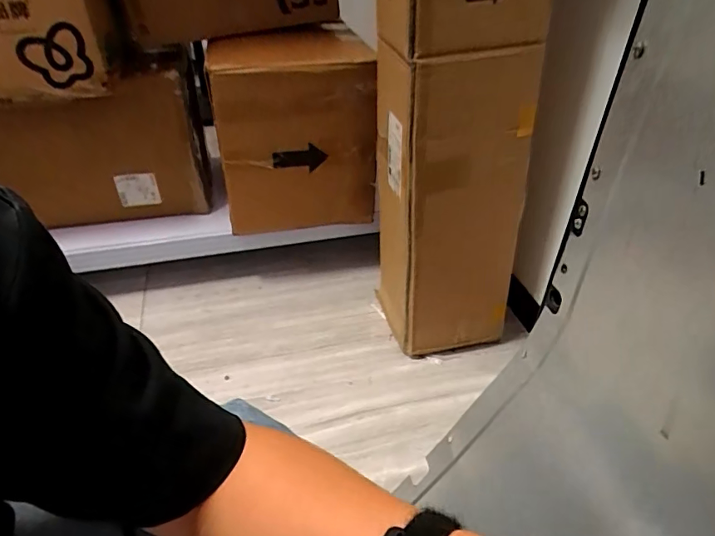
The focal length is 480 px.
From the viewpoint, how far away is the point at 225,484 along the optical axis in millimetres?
272

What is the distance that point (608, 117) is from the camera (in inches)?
10.95

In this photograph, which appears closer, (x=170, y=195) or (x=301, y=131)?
(x=301, y=131)

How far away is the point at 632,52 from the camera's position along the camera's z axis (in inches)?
10.01

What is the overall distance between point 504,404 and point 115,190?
92.0 cm

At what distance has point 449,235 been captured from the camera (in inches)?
32.02

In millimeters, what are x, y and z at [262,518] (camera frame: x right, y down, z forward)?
(-51, 135, 259)

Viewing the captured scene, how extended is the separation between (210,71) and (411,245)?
448 mm

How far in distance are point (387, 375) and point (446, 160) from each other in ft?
1.352

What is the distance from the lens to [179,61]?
1023mm

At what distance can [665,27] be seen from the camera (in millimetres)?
240

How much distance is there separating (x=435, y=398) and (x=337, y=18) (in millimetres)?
816

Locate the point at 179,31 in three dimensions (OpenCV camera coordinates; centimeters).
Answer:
(-36.8, -48.8, 99.4)

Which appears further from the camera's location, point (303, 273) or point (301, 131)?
point (303, 273)

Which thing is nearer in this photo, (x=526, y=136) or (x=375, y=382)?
(x=526, y=136)

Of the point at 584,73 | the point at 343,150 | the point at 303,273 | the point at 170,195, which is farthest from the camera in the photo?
the point at 303,273

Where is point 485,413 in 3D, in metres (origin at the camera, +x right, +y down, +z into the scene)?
(0.114, 0.130, 0.430)

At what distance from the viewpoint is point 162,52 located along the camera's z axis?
3.369ft

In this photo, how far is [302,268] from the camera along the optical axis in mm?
1160

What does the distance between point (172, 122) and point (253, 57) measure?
0.669ft

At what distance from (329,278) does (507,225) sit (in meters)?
0.471

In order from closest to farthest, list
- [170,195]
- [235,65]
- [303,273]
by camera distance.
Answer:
[235,65] → [170,195] → [303,273]

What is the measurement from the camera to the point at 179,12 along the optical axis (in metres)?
0.979
